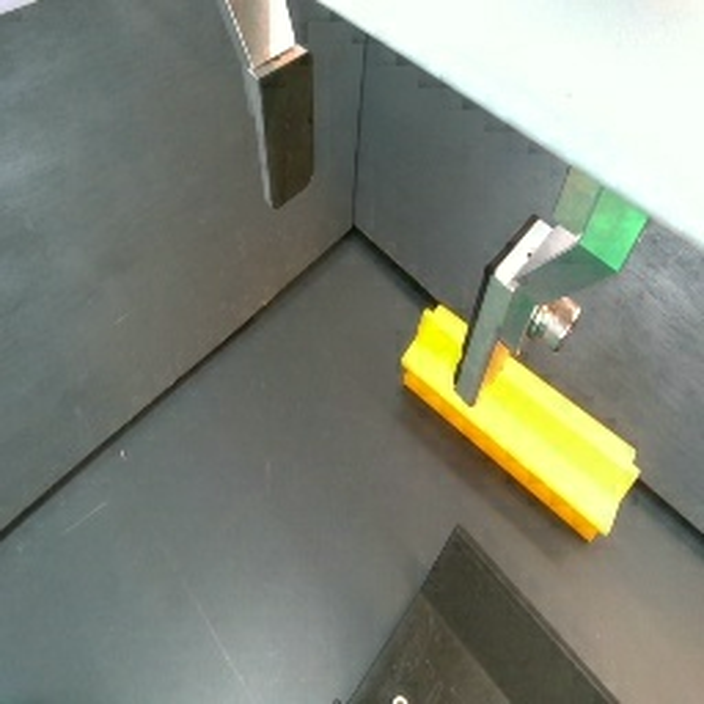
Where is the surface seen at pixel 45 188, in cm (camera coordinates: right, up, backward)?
(-19.7, 8.3, -28.1)

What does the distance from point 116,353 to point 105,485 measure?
0.070 m

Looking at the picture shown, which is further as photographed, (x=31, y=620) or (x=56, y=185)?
(x=56, y=185)

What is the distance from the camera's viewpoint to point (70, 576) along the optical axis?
27.2 cm

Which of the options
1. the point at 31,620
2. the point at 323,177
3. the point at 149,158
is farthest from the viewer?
the point at 323,177

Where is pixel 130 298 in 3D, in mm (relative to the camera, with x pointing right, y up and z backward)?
(-155, 31, -311)

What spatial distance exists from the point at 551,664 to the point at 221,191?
12.70 inches

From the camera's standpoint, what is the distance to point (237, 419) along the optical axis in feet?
1.064

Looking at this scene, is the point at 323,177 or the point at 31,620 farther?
the point at 323,177

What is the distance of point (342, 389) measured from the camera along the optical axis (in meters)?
0.338

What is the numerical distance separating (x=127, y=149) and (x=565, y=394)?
344 millimetres

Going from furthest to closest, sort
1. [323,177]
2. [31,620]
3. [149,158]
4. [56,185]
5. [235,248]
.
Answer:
[323,177] > [235,248] > [149,158] > [56,185] > [31,620]

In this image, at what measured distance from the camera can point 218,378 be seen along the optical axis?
34.1 cm

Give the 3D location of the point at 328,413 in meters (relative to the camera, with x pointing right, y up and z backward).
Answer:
(-0.011, -0.033, -0.327)

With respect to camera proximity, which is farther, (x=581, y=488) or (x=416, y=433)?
(x=416, y=433)

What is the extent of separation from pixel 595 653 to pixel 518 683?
0.058m

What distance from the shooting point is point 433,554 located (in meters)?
0.280

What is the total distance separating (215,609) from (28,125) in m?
0.261

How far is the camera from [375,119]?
0.398 m

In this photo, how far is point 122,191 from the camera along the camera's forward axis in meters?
0.304

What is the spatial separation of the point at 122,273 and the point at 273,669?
0.224 meters

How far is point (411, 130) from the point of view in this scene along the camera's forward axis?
38.0 cm

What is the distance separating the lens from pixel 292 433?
320 millimetres
